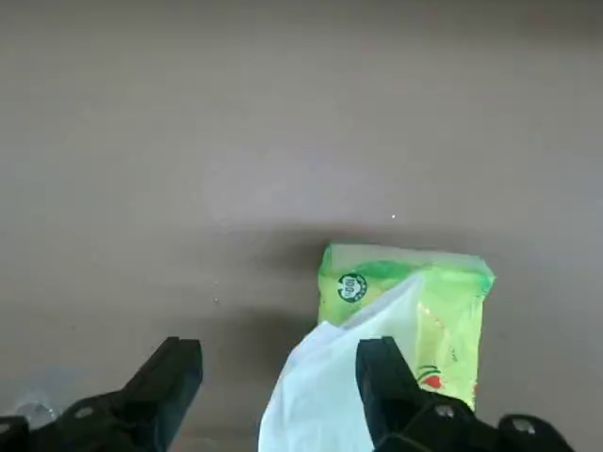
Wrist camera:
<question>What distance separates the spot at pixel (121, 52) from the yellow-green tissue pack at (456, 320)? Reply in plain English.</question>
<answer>It comes to 279 mm.</answer>
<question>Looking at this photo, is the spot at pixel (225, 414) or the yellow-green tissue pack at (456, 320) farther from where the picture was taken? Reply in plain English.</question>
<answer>That's the spot at pixel (225, 414).</answer>
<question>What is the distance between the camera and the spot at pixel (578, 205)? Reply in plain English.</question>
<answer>The spot at pixel (578, 205) sits about 250 mm away.</answer>
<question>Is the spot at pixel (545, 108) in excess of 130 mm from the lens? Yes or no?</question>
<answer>yes</answer>
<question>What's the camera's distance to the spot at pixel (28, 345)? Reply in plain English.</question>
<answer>It's about 259 mm away.</answer>
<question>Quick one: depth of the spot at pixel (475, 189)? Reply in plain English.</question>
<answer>The depth is 251 mm.</answer>
